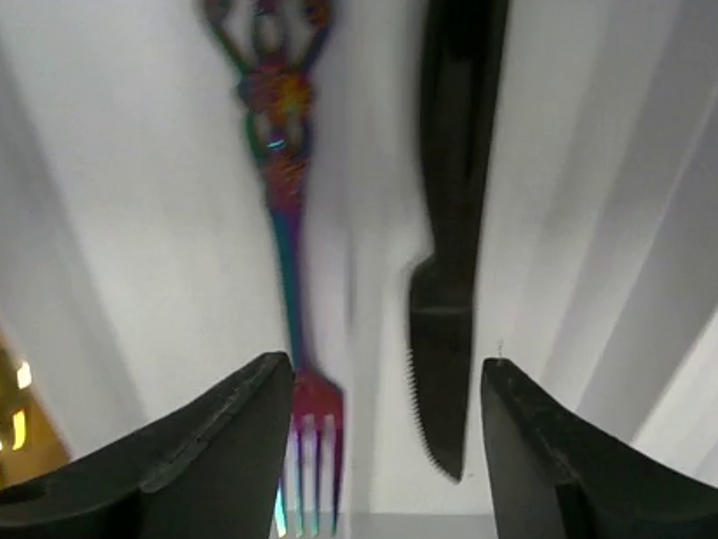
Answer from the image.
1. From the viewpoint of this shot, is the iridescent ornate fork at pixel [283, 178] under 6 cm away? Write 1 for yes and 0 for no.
0
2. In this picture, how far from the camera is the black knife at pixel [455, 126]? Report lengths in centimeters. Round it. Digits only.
15
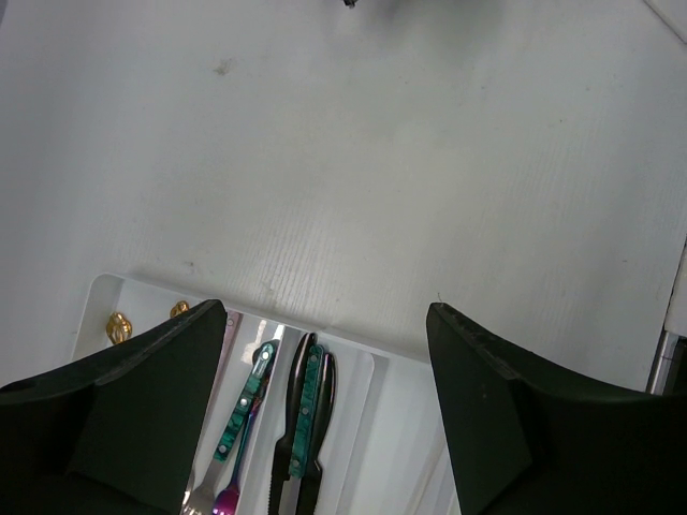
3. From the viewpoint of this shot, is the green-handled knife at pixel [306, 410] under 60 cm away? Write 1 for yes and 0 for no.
1
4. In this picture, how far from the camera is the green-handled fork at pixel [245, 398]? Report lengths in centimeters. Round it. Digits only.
37
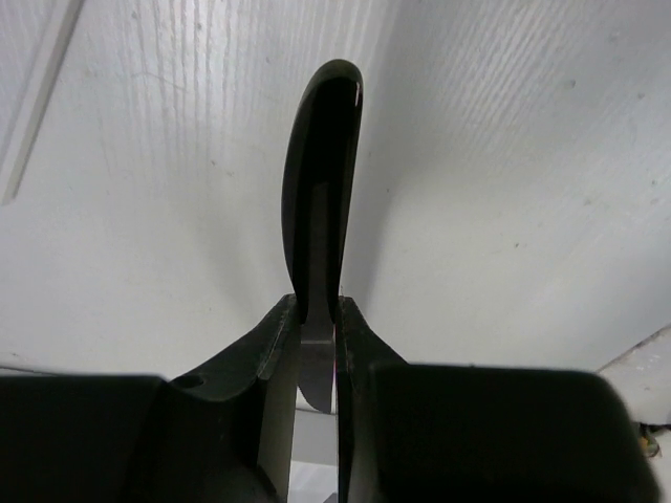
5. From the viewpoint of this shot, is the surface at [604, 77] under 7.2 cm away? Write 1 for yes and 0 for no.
0
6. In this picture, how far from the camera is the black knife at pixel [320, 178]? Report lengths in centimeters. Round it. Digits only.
9
